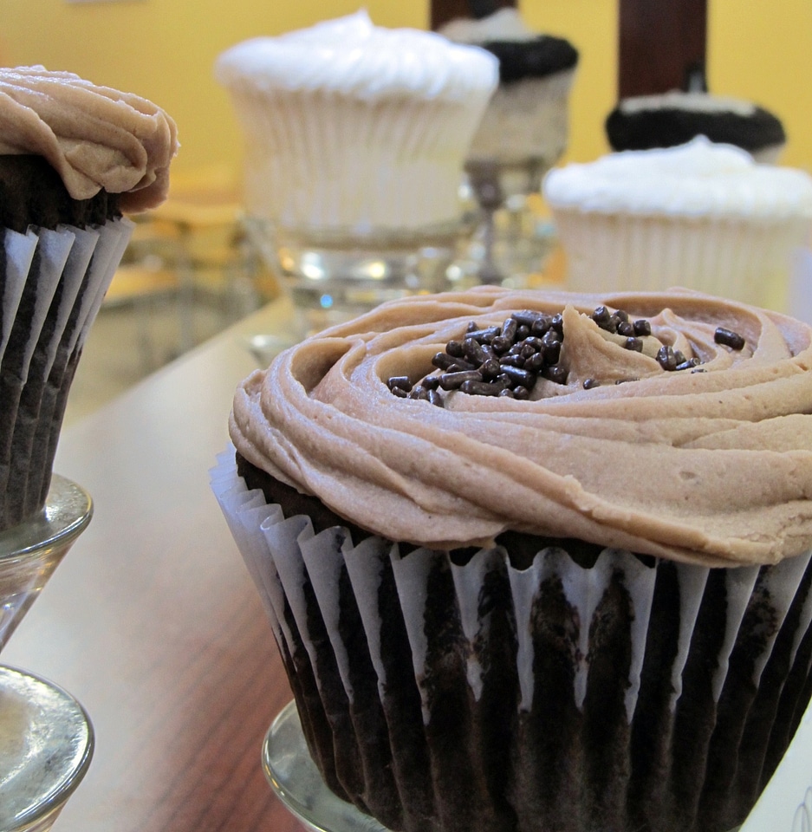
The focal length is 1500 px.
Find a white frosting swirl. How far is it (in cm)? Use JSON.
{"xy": [360, 62], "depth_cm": 43.2}
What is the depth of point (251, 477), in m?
0.286
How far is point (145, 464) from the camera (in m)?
0.403
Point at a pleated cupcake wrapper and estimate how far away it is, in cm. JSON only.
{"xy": [353, 158], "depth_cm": 44.7}
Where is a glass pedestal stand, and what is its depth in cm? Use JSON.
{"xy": [504, 224], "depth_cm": 59.1}
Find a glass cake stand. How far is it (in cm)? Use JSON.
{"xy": [354, 267], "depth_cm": 45.3}
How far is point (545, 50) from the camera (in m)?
0.509
